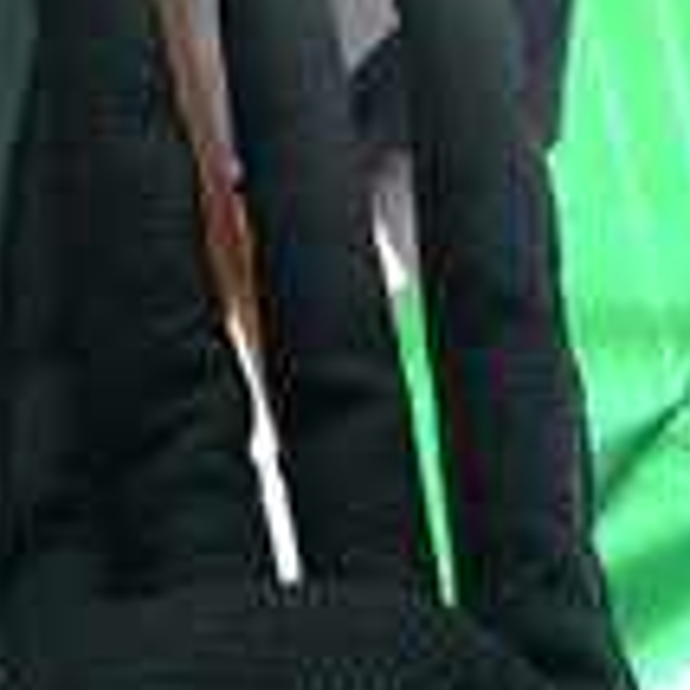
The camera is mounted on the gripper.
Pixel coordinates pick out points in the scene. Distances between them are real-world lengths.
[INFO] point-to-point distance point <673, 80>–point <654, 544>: 0.50 m.
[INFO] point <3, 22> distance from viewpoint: 0.31 m.
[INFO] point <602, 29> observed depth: 1.39 m.
